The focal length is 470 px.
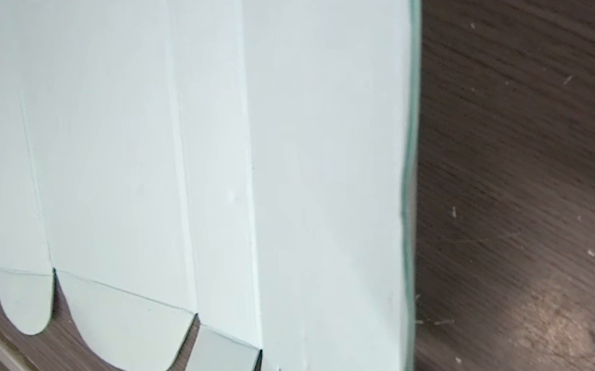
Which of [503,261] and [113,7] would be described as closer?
[503,261]

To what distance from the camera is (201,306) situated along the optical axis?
0.212m

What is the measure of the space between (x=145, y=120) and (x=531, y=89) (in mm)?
146

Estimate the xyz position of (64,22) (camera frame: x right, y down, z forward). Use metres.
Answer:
(-0.094, -0.067, 0.223)

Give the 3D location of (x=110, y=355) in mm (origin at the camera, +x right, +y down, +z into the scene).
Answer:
(-90, 80, 280)

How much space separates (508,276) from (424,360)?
4.7 cm

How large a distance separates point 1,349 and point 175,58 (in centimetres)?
24.5

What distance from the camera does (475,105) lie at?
143 millimetres

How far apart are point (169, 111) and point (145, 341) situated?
113 mm

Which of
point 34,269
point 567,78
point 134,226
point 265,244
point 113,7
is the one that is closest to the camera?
point 567,78

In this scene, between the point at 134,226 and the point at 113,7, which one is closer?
the point at 113,7

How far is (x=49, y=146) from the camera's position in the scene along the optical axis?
25.3 cm

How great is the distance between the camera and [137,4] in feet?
0.626

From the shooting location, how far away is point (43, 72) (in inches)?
9.59

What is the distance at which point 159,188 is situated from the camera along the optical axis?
20.7 cm

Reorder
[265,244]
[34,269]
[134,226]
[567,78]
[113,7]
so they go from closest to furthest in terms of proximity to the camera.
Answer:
[567,78], [265,244], [113,7], [134,226], [34,269]

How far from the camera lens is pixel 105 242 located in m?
0.243

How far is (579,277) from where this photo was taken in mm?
137

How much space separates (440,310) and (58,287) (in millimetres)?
208

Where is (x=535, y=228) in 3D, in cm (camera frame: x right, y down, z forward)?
(7.7, 1.4, 14.1)

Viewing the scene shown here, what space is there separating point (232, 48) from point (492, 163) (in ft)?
0.309

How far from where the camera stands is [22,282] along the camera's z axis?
0.991 ft

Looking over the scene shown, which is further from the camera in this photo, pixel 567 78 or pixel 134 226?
pixel 134 226
